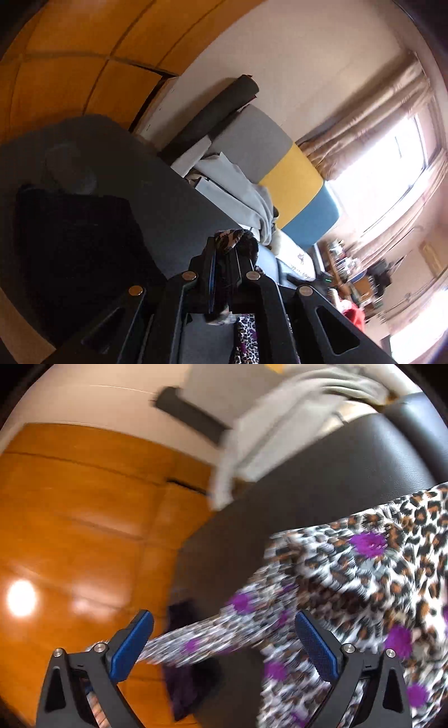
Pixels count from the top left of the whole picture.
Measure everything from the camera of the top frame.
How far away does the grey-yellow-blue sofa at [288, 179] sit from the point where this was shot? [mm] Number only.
1027
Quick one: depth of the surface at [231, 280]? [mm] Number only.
78
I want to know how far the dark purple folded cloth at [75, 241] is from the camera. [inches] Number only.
7.3
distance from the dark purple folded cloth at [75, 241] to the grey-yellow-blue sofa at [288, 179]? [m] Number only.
1.072
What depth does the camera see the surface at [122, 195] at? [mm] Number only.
322
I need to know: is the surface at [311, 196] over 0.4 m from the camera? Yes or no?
yes
